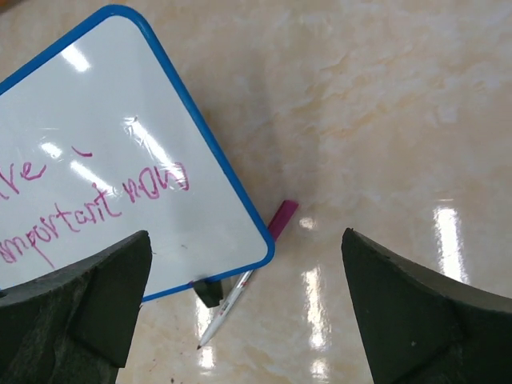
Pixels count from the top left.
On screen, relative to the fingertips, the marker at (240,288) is lower.
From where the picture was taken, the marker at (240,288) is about 298 mm away.
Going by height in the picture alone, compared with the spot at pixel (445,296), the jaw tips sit higher.
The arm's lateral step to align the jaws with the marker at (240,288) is 11 mm left.
